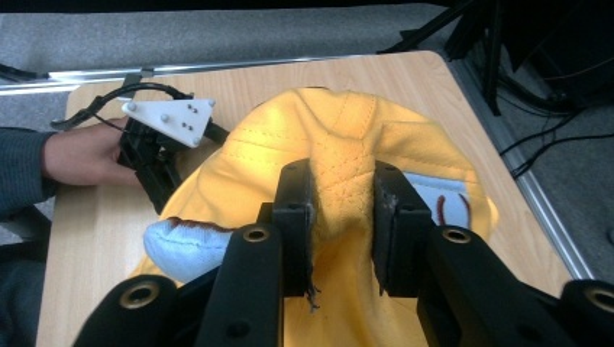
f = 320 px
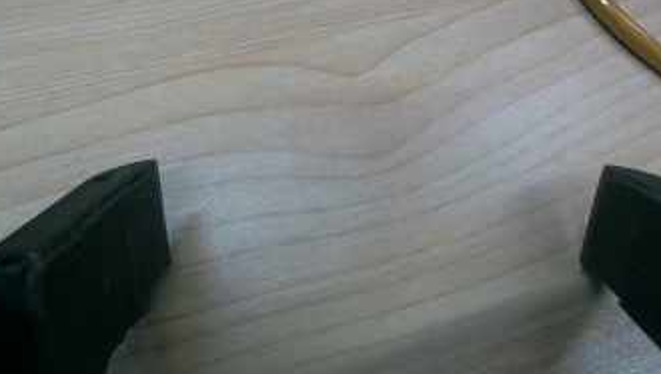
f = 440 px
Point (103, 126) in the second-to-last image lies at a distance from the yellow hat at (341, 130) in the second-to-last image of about 30.9 cm.
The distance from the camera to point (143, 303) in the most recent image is 8.0 cm.
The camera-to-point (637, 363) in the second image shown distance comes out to 9.2 cm.
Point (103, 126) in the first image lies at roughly 32.9 cm from the camera.
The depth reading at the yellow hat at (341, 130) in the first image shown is 12.1 cm.
